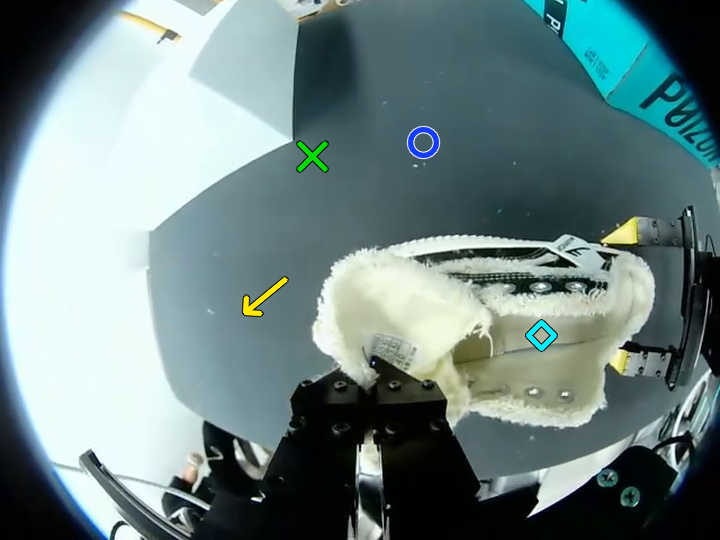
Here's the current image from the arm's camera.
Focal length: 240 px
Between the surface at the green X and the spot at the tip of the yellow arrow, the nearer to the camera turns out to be the surface at the green X.
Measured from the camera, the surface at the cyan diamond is 0.145 m away.
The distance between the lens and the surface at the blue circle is 0.174 m.
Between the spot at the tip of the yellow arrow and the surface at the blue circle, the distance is 0.247 m.
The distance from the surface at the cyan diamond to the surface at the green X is 0.257 m.
